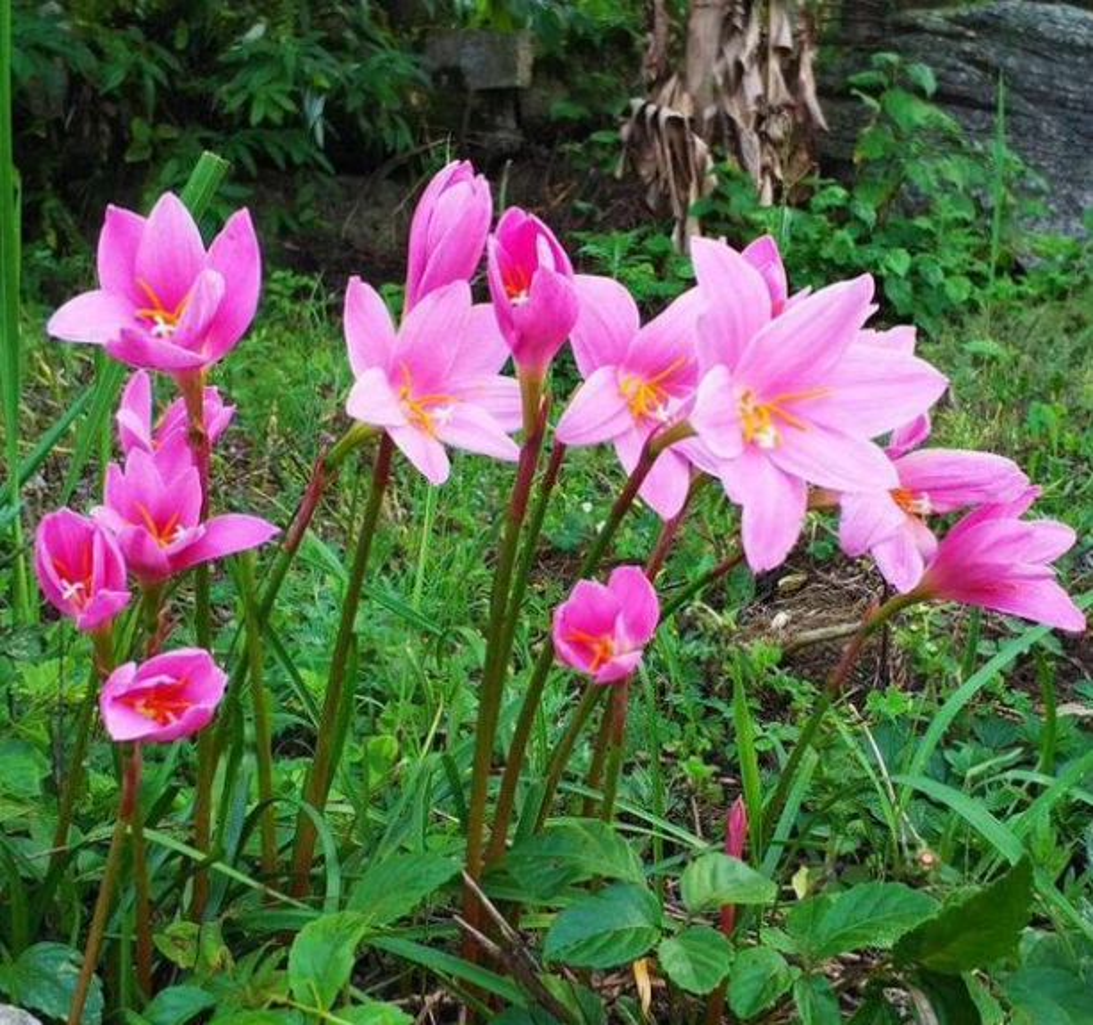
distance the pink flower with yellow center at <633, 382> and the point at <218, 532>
4.8 inches

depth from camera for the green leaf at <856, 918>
22.1 inches

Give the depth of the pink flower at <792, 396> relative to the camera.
20.6 inches

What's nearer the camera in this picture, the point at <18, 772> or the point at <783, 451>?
The point at <783, 451>

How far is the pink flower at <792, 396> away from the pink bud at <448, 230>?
4.1 inches

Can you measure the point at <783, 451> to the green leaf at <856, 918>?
5.6 inches

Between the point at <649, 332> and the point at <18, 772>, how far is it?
10.0 inches

